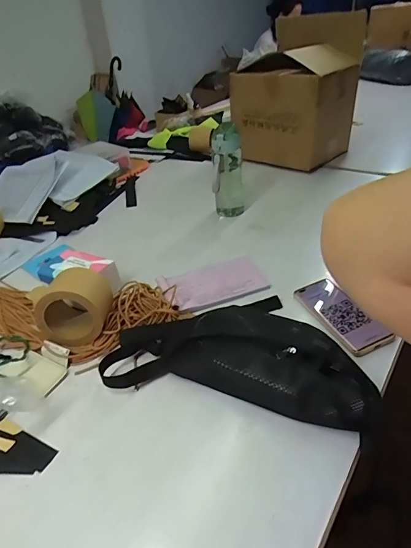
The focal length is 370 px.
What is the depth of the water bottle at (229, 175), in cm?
90.2
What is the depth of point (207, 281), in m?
0.698
